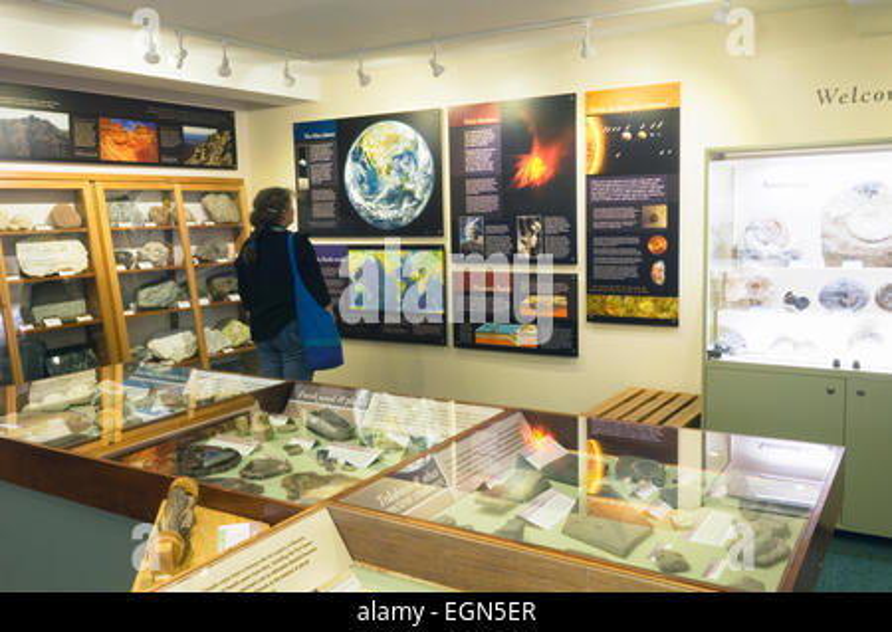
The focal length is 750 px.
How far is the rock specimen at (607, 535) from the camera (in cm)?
159.8
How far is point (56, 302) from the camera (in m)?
4.840
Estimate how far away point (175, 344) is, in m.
5.426
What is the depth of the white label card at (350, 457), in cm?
225.3
